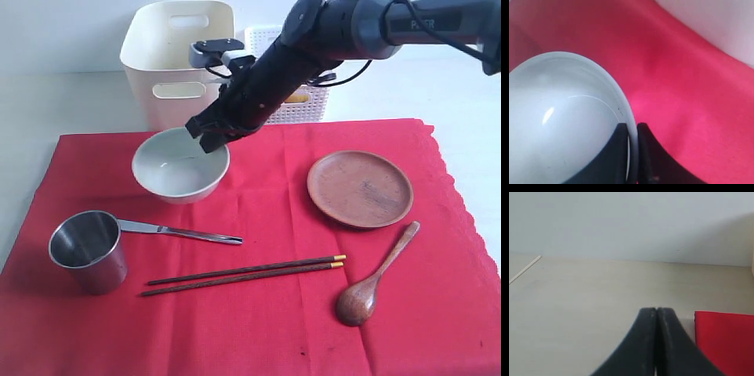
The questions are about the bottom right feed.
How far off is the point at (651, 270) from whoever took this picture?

Roughly 64.6 centimeters

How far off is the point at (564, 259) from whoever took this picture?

Roughly 70.5 centimeters

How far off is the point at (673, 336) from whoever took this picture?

Roughly 9.3 centimeters

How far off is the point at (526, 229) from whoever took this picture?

Roughly 68.7 centimeters

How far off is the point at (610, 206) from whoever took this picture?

Roughly 62.4 centimeters

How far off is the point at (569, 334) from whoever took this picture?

Roughly 45.9 centimeters

